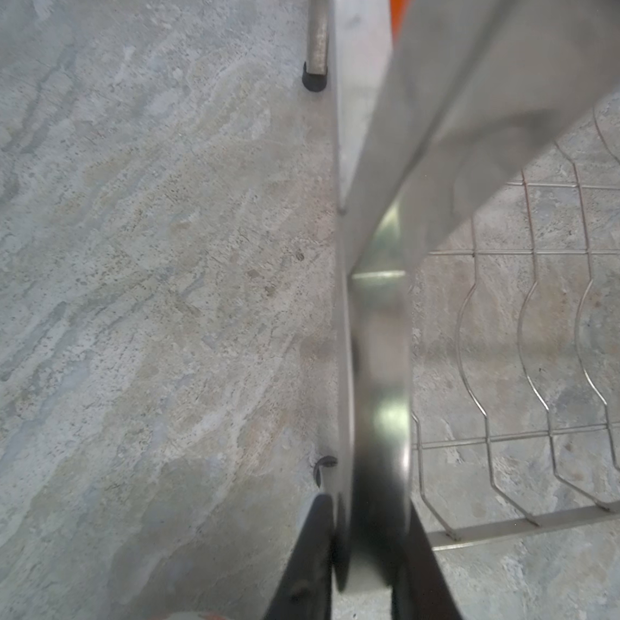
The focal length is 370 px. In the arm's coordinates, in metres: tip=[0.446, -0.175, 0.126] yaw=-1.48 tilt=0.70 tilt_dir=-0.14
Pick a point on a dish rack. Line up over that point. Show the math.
Dish rack: pixel (555, 415)
Going straight down, the gripper lands at: (356, 516)
Gap right in the image ≈ 0.151 m
Gap up in the image ≈ 0.014 m
Image right, in the arm's axes = (cos(yaw), sin(yaw)) = (cos(-1.48), sin(-1.48)) = (0.091, -0.996)
Image up, in the arm's axes = (-sin(yaw), cos(yaw)) = (0.996, 0.091)
Move = gap right · image right + gap up · image up = 0.151 · (0.091, -0.996) + 0.014 · (0.996, 0.091) = (0.028, -0.149) m
New position = tip + move = (0.446, -0.175) + (0.028, -0.149) = (0.474, -0.324) m
Length of the move = √(0.028² + (-0.149)²) = 0.152 m
Lined up to begin with (within 0.02 m)? 0.152 ≥ 0.02, so no
